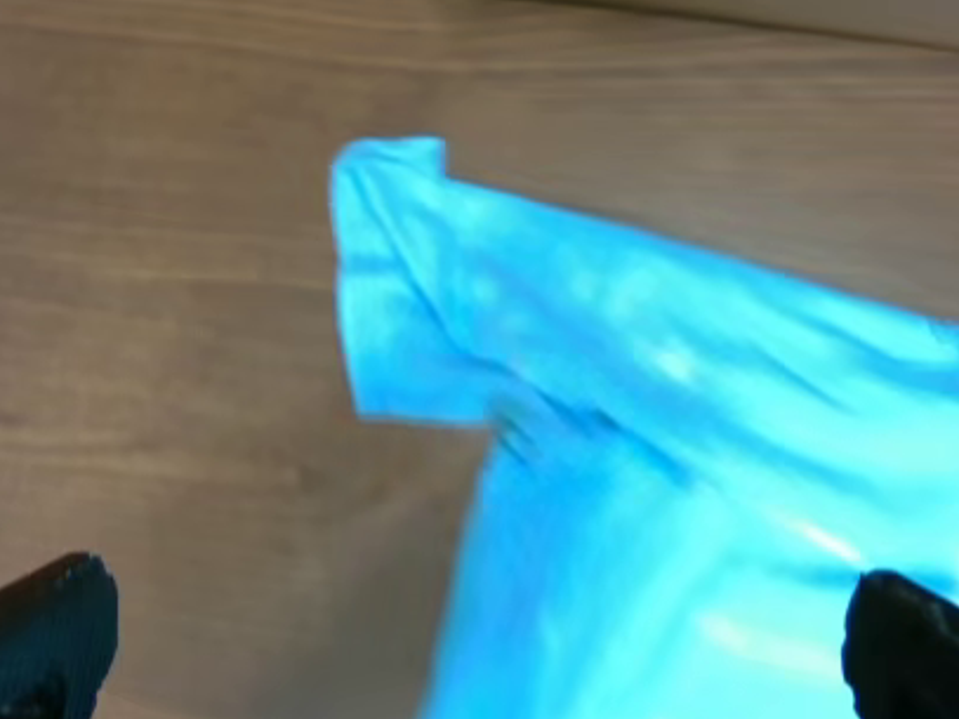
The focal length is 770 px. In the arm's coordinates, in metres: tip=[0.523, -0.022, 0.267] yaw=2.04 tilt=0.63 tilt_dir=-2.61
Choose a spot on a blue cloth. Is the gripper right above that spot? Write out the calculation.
Blue cloth: pixel (774, 434)
Where the gripper would land: (508, 497)
Gap right in the image ≈ 0.124 m
Gap up in the image ≈ 0.030 m
Image right, in the arm's axes = (cos(yaw), sin(yaw)) = (cos(2.04), sin(2.04)) = (-0.452, 0.892)
Image up, in the arm's axes = (-sin(yaw), cos(yaw)) = (-0.892, -0.452)
Move = gap right × image right + gap up × image up = 0.124 × (-0.452, 0.892) + 0.030 × (-0.892, -0.452) = (-0.083, 0.097) m
Goal = tip + move = (0.523, -0.022) + (-0.083, 0.097) = (0.440, 0.075) m
Length of the move = √((-0.083)² + 0.097²) = 0.128 m
Lined up (within 0.02 m)? 0.128 ≥ 0.02, so no
